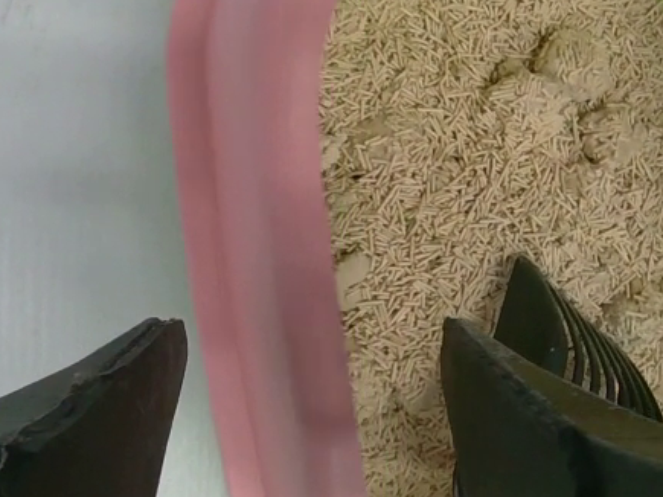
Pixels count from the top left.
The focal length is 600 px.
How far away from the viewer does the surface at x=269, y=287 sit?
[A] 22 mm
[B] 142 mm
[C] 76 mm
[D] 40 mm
[B] 142 mm
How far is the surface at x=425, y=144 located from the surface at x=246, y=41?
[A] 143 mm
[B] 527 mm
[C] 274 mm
[A] 143 mm
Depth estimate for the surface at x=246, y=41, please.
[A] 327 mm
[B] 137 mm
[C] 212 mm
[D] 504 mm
[B] 137 mm
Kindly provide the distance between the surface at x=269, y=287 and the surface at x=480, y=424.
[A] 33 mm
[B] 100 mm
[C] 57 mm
[C] 57 mm
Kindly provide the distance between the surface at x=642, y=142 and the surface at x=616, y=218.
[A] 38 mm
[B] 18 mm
[A] 38 mm
